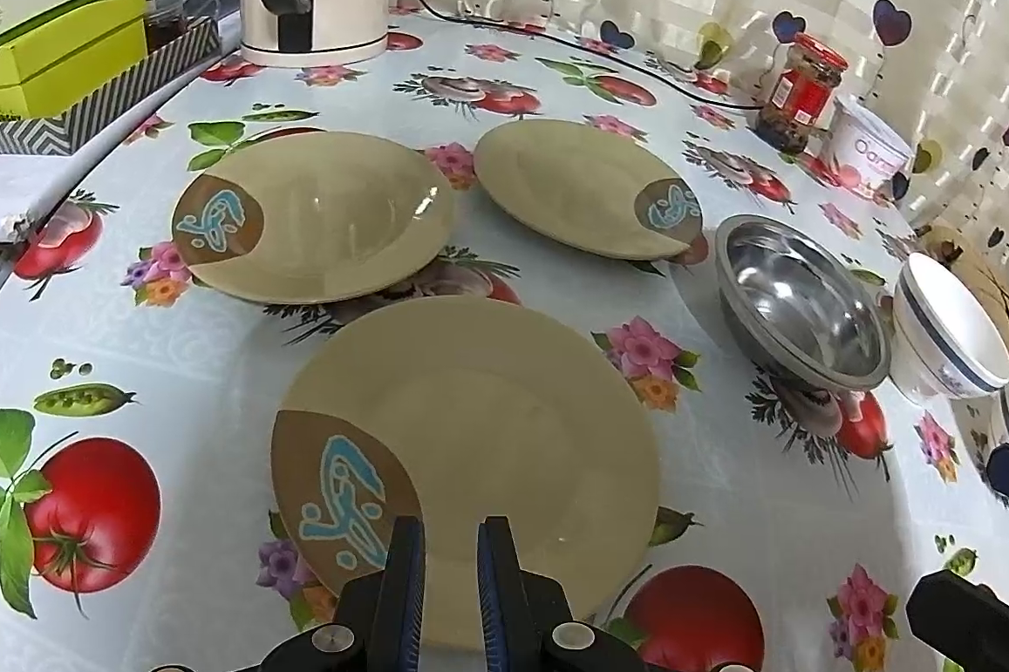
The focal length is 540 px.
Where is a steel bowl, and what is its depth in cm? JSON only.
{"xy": [795, 306], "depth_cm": 29.0}
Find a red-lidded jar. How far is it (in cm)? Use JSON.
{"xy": [814, 70], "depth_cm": 36.7}
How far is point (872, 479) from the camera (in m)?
0.229
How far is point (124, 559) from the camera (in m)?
0.169
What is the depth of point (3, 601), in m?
0.149
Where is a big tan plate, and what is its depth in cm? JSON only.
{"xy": [456, 412], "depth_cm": 21.8}
